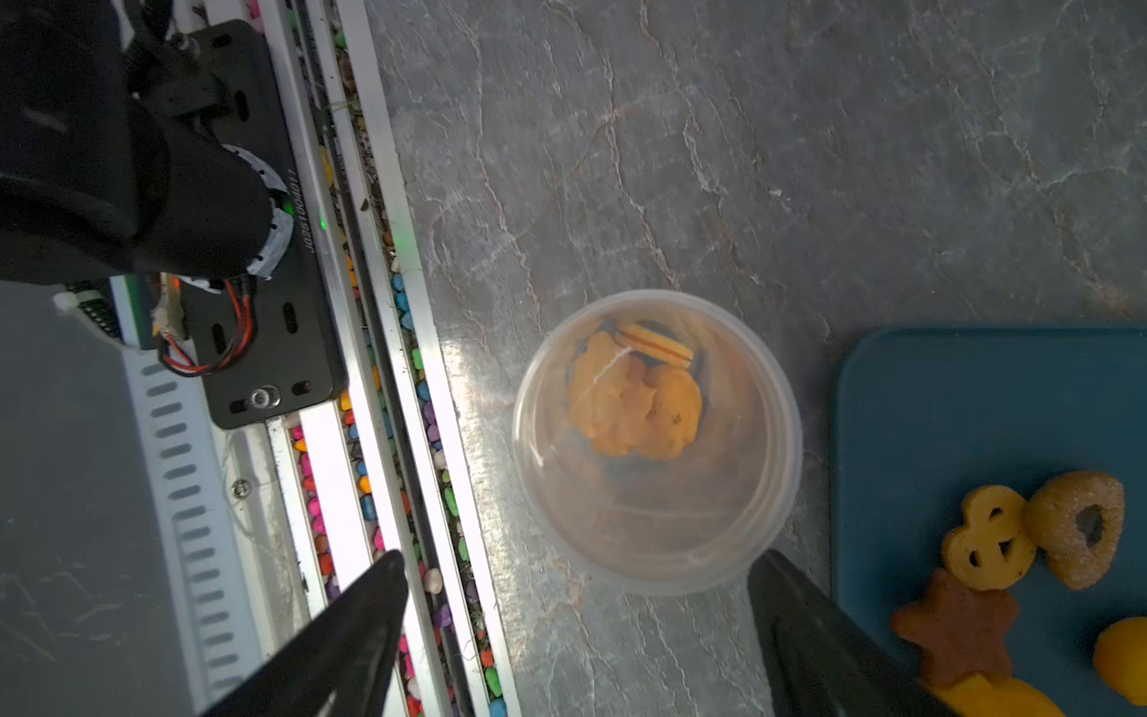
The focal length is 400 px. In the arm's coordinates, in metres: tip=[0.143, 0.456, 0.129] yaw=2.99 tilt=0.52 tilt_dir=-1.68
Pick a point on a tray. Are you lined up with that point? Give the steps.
Tray: at (932, 403)
Spot straight below the gripper: (584, 464)
Error right in the picture: about 0.176 m
Error up in the picture: about 0.031 m
Picture right, in the arm's axes = (cos(yaw), sin(yaw)) = (cos(2.99), sin(2.99)) = (-0.989, 0.151)
Picture up, in the arm's axes = (-sin(yaw), cos(yaw)) = (-0.151, -0.989)
Move = error right * picture right + error up * picture up = 0.176 * (-0.989, 0.151) + 0.031 * (-0.151, -0.989) = (-0.179, -0.004) m
Target = tip + move = (0.143, 0.456) + (-0.179, -0.004) = (-0.036, 0.452) m
Distance to move = sqrt((-0.179)^2 + (-0.004)^2) = 0.179 m
Lined up (within 0.02 m)? 0.179 >= 0.02, so no
